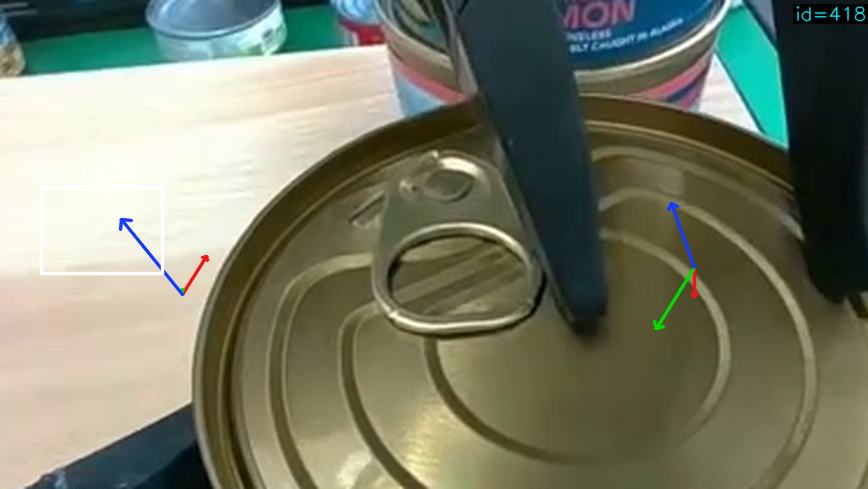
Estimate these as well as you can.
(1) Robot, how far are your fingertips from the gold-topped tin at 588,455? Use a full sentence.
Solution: The gap from the gripper tips to the gold-topped tin at 588,455 is around 3.3 centimetres.
